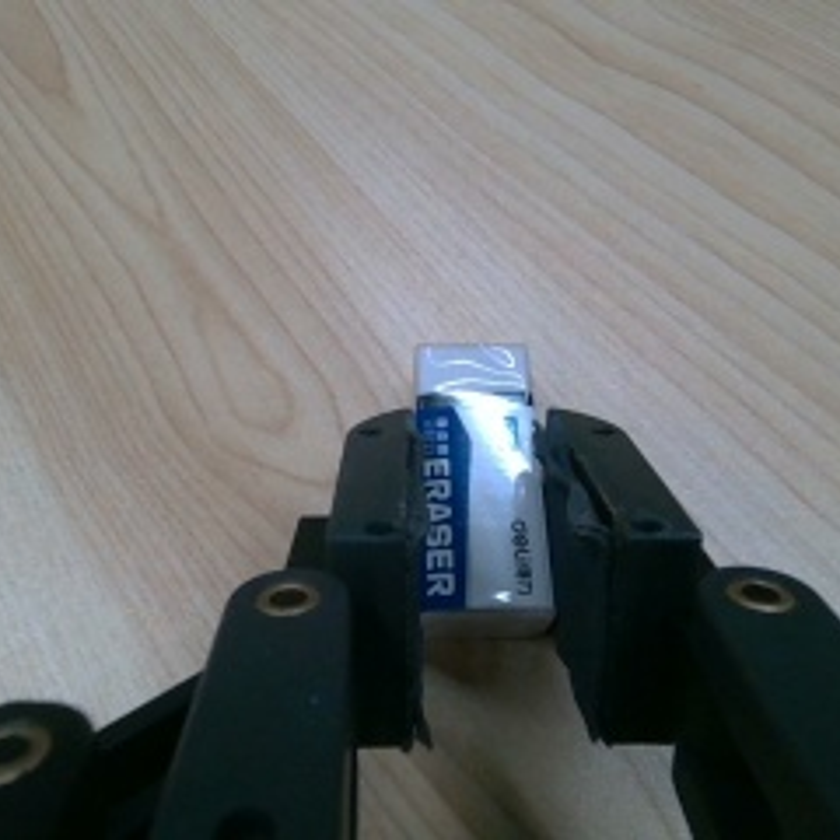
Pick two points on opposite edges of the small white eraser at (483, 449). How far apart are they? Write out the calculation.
True size ≈ 3.6 cm
Edges: (481, 344), (487, 635)
Size in the image = √((487 - 481)² + (635 - 344)²) = 291 px
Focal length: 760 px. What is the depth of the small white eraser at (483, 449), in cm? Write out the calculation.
Distance = focal length × true size / size in the image = 760 × 3.6 / 291 = 9.4 cm
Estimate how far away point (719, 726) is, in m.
0.06
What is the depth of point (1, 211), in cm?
15.0
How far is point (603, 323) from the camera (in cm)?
13.6
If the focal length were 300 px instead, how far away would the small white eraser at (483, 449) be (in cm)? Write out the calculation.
Distance = focal length × true size / size in the image = 300 × 3.6 / 291 = 3.7 cm
